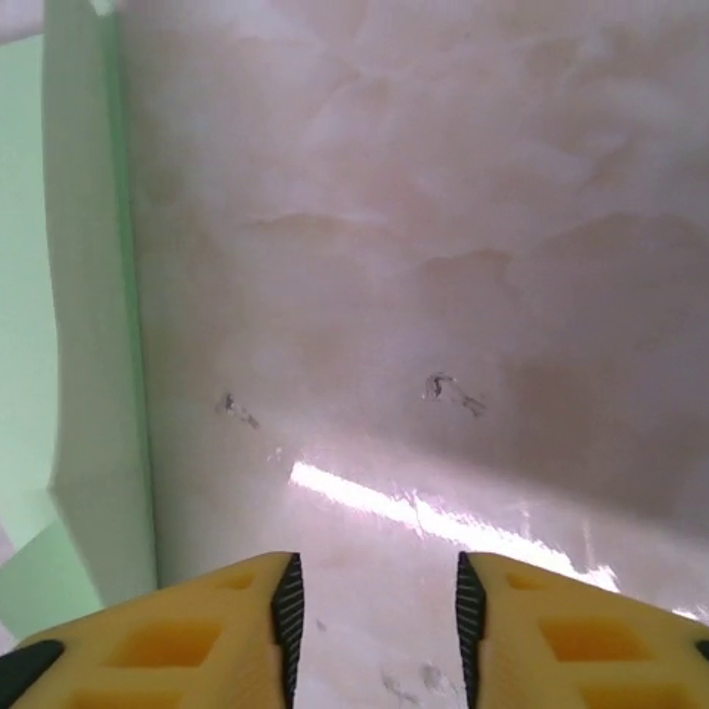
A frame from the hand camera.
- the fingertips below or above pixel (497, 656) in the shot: above
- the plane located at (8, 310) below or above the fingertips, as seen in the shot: above
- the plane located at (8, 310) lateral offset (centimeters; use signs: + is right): -10.2
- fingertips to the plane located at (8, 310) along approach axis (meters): 0.080
